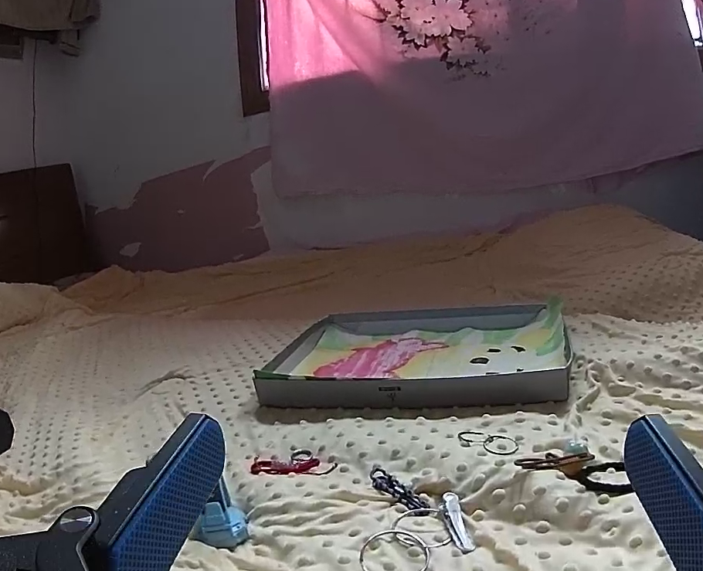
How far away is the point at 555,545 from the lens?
0.814 feet

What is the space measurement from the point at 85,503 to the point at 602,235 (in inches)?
40.00

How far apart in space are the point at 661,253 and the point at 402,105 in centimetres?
86.5

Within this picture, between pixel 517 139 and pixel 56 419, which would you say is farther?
pixel 517 139

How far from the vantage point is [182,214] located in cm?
166.5

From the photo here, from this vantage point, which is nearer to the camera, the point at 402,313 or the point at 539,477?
the point at 539,477

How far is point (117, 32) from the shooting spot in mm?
1549

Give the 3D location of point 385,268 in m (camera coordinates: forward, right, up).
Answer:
(1.296, 0.092, 0.046)

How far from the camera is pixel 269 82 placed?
1.43 meters

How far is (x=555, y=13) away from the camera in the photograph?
1.11 metres

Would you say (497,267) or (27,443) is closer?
(27,443)

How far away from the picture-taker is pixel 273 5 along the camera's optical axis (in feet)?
4.52

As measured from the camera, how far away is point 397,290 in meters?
1.11

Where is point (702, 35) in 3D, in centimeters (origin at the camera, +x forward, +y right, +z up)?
(102.2, 106.0, 79.4)

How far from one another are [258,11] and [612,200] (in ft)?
4.20

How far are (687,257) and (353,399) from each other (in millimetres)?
624

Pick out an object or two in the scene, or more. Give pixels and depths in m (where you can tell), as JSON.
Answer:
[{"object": "shallow grey tray", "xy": [416, 389], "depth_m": 0.462}, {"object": "red string bracelet", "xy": [293, 465]}, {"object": "dark braided cord", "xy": [388, 484]}]

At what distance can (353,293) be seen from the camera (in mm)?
1136
